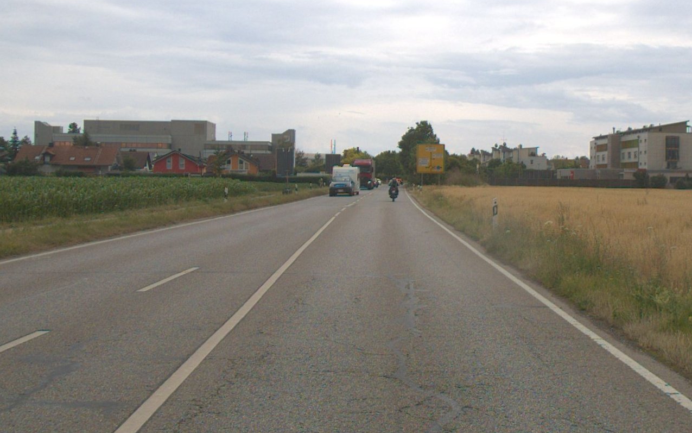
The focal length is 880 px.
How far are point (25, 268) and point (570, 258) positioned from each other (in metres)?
9.08

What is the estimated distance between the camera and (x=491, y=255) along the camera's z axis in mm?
18586

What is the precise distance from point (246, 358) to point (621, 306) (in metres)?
4.41

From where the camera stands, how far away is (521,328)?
363 inches

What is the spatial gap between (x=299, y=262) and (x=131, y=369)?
8.83m

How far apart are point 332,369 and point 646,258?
6.88 m

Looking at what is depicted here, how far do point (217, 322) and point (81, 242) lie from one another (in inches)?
479

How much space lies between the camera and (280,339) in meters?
8.52

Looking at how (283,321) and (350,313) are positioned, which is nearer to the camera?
(283,321)

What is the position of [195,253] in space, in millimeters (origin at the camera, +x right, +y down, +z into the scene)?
(-3009, 702, 17896)

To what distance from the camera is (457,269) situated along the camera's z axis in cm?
1520

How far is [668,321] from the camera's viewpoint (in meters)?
8.83

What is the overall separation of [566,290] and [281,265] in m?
5.22

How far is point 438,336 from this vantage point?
8.79m

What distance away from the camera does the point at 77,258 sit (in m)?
17.2

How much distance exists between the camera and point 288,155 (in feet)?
214

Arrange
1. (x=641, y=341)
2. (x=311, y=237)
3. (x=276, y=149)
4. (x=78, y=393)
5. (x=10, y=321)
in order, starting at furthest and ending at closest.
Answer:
(x=276, y=149), (x=311, y=237), (x=10, y=321), (x=641, y=341), (x=78, y=393)

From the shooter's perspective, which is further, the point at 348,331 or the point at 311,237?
the point at 311,237

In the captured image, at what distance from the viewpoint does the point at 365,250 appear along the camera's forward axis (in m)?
18.9

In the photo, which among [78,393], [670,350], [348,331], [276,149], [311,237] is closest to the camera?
[78,393]

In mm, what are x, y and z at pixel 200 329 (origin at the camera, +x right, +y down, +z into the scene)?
(-1452, 1077, 8958)

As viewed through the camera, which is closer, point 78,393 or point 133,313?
point 78,393

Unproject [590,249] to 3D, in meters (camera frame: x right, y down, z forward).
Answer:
(3.78, 0.48, 13.42)
